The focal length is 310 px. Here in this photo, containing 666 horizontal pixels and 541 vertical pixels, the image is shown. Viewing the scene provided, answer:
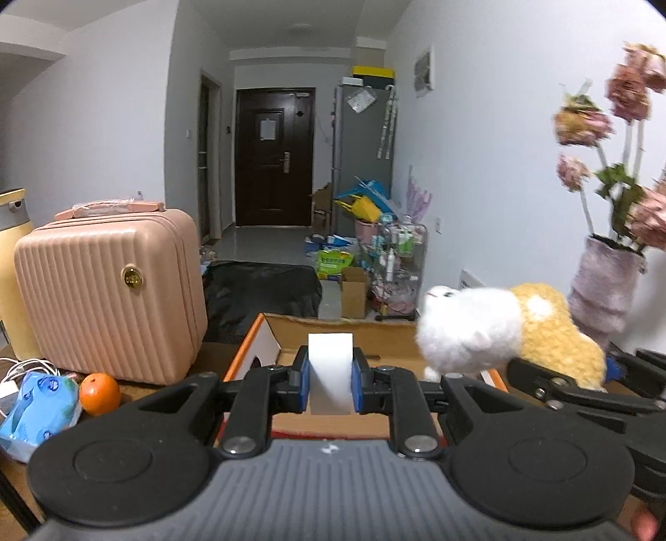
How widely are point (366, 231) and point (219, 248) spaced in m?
1.977

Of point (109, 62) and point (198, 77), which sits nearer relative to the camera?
point (109, 62)

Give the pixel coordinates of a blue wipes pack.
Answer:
[40,402]

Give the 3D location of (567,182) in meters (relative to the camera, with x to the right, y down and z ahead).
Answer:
(0.403, -0.163, 0.401)

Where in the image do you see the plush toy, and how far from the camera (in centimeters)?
(491, 333), 15.8 centimeters

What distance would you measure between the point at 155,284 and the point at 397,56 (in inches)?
121.07

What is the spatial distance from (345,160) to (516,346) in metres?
2.819

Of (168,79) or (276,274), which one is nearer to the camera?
(276,274)

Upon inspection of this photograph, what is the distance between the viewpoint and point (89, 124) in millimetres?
1929

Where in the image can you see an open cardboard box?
(333, 329)

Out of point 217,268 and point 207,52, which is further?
point 207,52

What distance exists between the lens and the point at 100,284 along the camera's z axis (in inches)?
12.33

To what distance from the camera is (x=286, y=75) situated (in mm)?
3830

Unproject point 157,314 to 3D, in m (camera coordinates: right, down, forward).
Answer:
(-0.213, 0.045, 0.337)

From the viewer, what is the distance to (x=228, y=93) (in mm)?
3680

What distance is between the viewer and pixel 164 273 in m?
0.333

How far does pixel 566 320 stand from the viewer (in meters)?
0.157

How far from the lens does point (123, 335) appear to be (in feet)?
1.123

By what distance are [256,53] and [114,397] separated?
4.638m

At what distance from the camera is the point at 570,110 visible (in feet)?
0.682

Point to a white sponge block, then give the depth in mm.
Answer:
(330,371), 129 mm

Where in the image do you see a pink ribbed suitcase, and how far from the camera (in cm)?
[108,300], 32.2 cm
